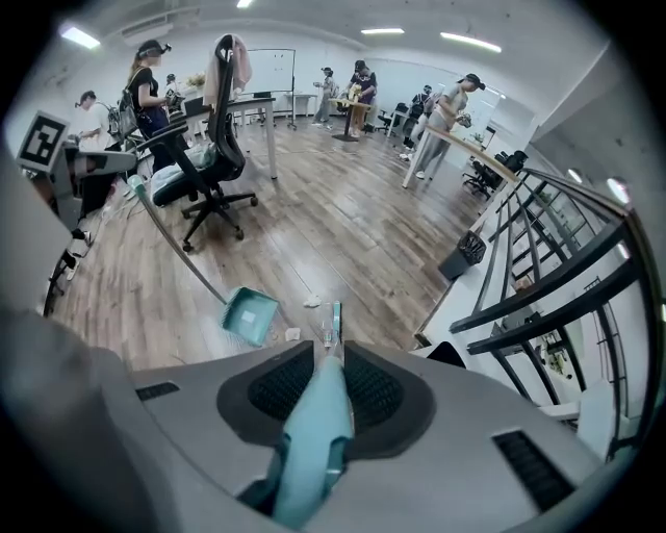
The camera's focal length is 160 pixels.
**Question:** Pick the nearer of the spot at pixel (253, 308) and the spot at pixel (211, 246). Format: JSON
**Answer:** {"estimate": "spot at pixel (253, 308)"}

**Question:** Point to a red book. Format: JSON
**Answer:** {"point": null}

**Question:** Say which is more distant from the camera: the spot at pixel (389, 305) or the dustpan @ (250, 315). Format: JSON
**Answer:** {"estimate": "spot at pixel (389, 305)"}

